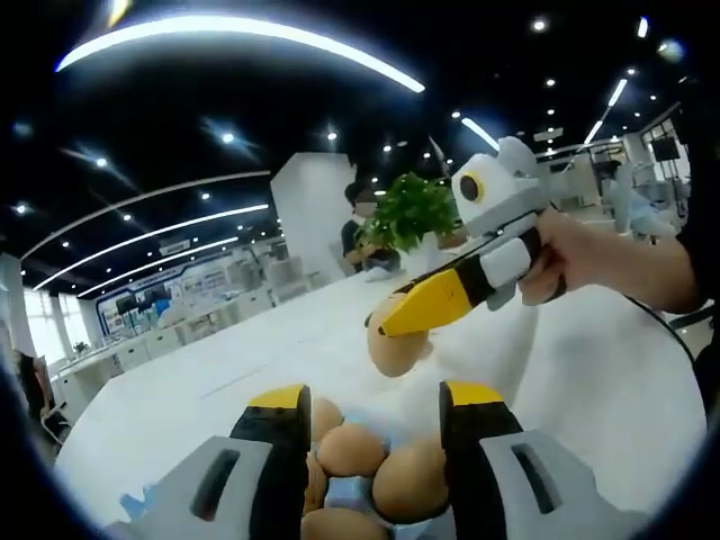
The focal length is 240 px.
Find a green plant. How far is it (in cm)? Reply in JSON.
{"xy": [416, 207], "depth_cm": 70.8}
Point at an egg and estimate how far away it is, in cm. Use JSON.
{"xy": [351, 450], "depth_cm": 10.6}
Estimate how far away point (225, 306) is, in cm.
239.4
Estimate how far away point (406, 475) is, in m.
0.08
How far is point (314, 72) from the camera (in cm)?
195.8
